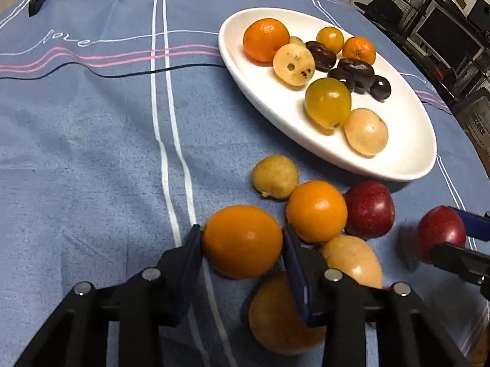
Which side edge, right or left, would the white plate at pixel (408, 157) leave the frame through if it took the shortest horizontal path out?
right

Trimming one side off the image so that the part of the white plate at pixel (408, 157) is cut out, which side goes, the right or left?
right

